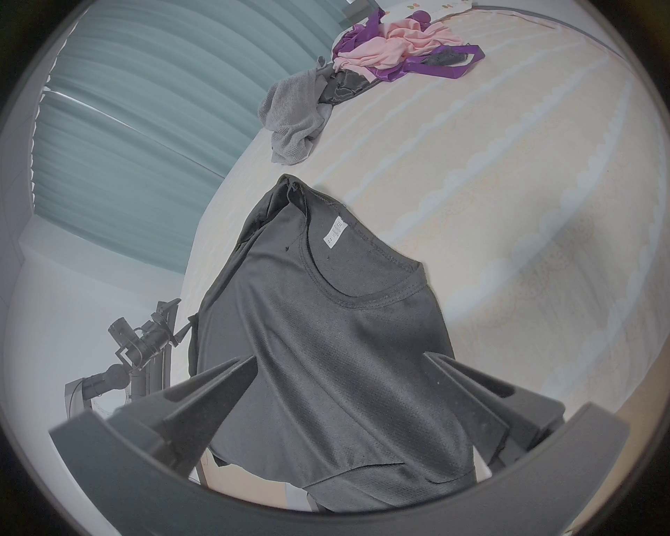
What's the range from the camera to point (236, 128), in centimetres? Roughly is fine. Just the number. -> 108
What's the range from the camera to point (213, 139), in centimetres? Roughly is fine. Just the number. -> 108
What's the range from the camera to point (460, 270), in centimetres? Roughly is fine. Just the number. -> 11
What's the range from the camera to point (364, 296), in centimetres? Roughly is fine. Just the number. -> 15
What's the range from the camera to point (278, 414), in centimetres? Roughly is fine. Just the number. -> 17
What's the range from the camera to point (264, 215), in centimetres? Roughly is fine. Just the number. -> 27
